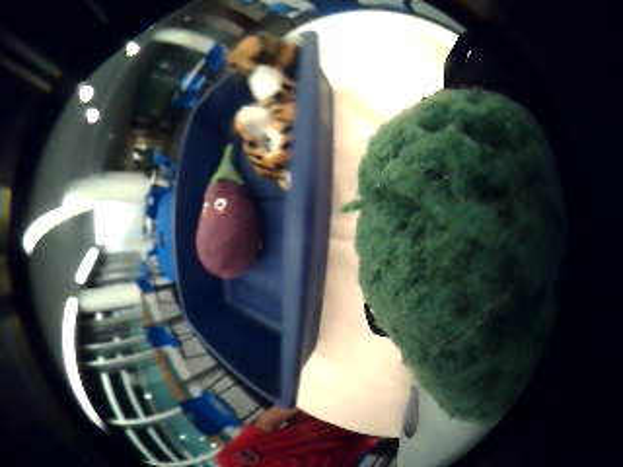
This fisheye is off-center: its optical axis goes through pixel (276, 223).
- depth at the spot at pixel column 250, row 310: 244 millimetres.
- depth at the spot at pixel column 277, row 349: 166 millimetres.
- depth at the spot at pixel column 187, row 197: 227 millimetres.
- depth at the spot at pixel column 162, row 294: 2522 millimetres.
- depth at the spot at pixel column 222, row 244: 184 millimetres.
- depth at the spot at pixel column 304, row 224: 95 millimetres.
